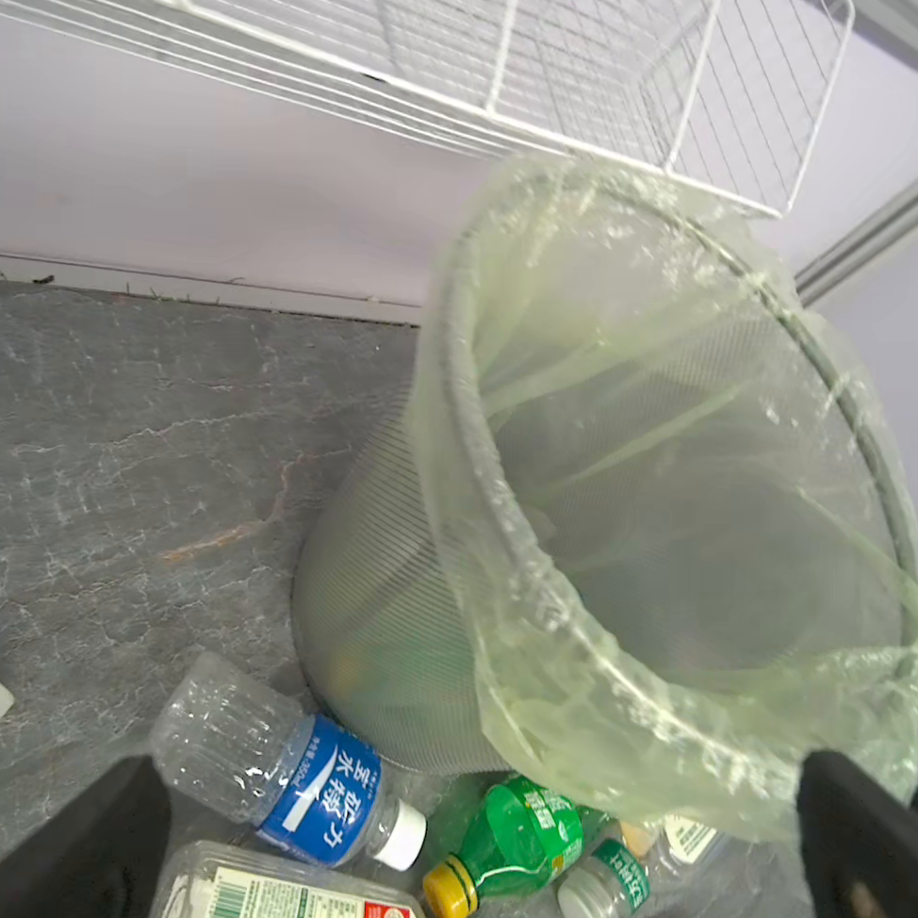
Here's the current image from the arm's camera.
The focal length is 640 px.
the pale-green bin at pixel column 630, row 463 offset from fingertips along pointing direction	31 cm.
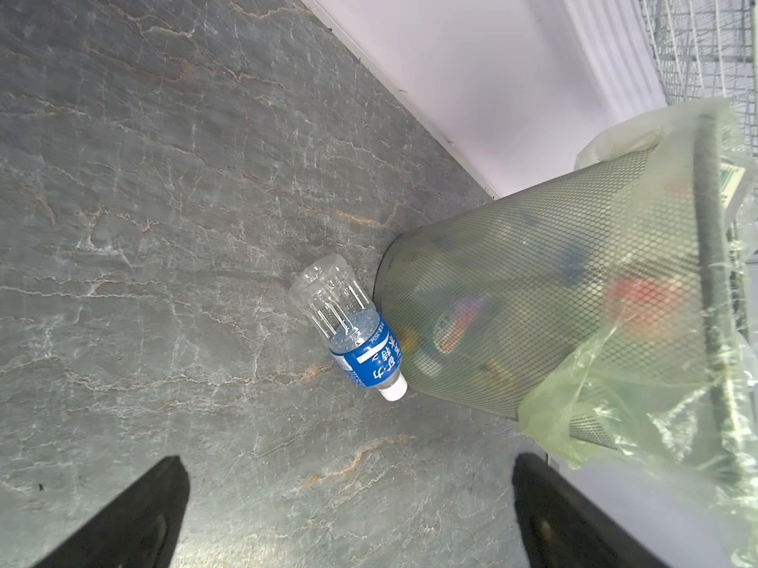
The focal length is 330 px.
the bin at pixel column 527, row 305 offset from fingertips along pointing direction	16 cm.
